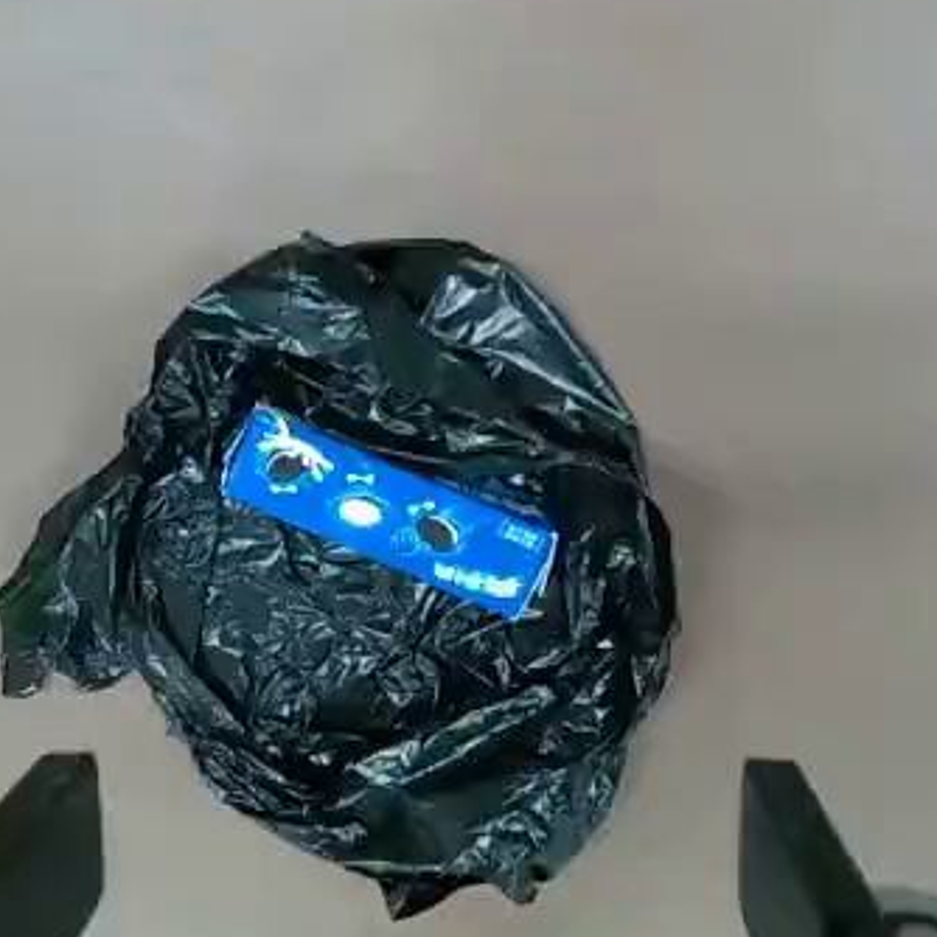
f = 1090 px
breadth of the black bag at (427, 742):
332 mm
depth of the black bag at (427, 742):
651 mm
